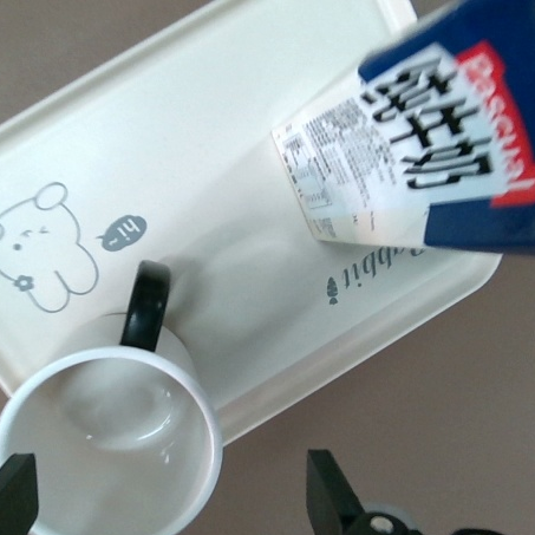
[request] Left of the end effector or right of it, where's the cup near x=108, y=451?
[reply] left
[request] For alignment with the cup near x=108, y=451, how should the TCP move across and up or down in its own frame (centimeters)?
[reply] 4.5 to the left, 4.2 down
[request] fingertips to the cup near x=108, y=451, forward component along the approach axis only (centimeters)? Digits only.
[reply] 9.8
